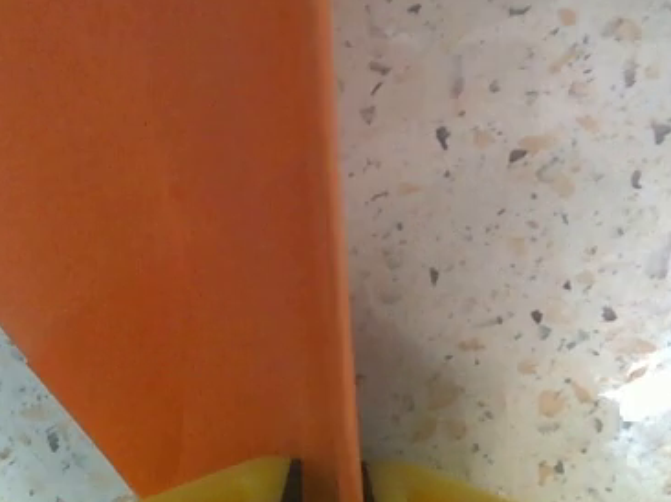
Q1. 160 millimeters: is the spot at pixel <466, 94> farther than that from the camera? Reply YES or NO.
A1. NO

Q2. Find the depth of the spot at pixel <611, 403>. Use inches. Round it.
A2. around 4 inches

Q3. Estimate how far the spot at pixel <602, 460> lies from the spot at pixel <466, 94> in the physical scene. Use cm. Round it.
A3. around 5 centimeters

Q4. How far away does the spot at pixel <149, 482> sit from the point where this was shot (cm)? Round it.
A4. around 10 centimeters

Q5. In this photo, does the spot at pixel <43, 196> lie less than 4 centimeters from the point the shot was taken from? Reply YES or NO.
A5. NO

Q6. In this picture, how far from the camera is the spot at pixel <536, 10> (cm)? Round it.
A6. around 8 centimeters

